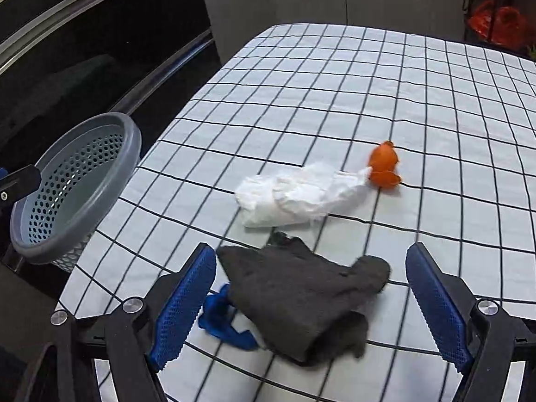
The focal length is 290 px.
Input: If the orange peel and the white crumpled tissue were swept leftward together in the camera's view, which of the orange peel or the white crumpled tissue would be at the back, liable to be bumped from behind?
Output: The orange peel
Input: Were the photo reflected across its vertical midline, where would the orange peel end up, left or right?
Output: Left
Input: If the left arm grips the orange peel across its width and the right arm grips the white crumpled tissue the same way, which arm's gripper is open narrower, left arm or right arm?
Output: Left arm
